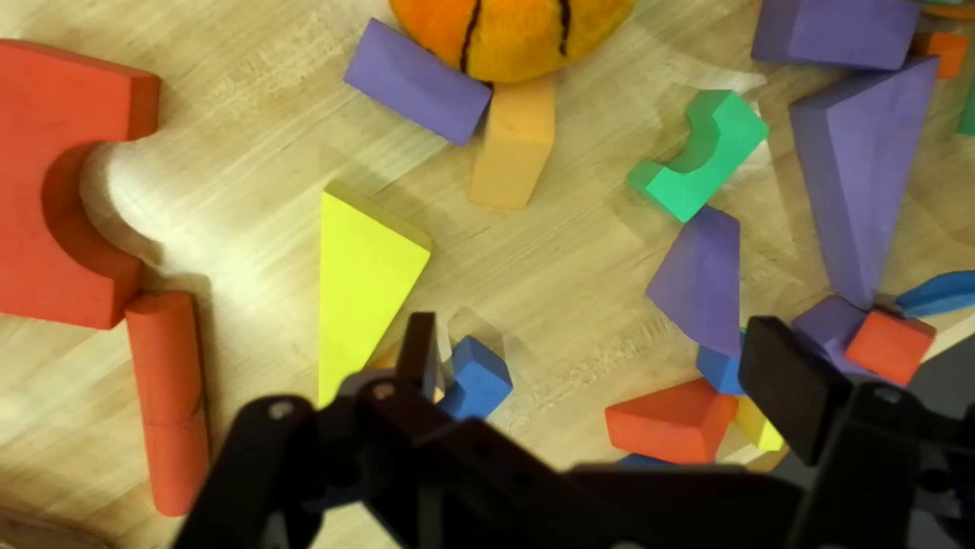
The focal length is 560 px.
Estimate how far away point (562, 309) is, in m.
0.402
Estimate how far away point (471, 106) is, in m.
0.310
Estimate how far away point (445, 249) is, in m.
0.379
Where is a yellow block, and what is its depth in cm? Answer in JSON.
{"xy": [519, 134], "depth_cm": 30.7}
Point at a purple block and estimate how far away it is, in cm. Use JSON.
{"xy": [397, 73], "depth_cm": 30.2}
